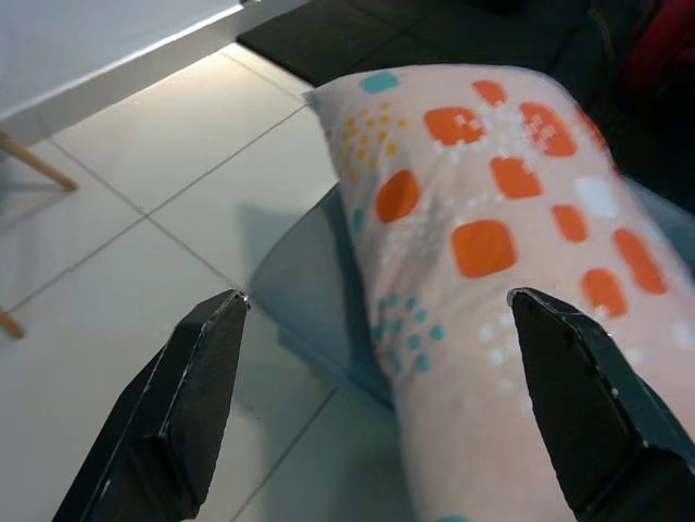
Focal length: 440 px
Query: Depth of the pillow near column 488, row 250 from the viewer in cm?
Result: 43.3
Query: Depth of the surface at column 280, row 420 from the viewer in cm?
Result: 86.0
Query: Depth of the surface at column 530, row 257 from the viewer in cm?
Result: 42.5
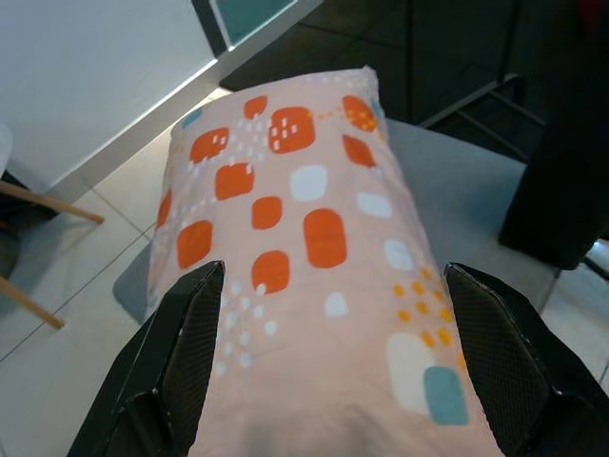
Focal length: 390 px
Query: Depth of the pillow near column 295, row 248 from the viewer in cm?
Result: 42.2
Query: Depth of the surface at column 317, row 101 from the viewer in cm?
Result: 60.6
Query: Depth of the surface at column 602, row 421 from the viewer in cm?
Result: 6.3
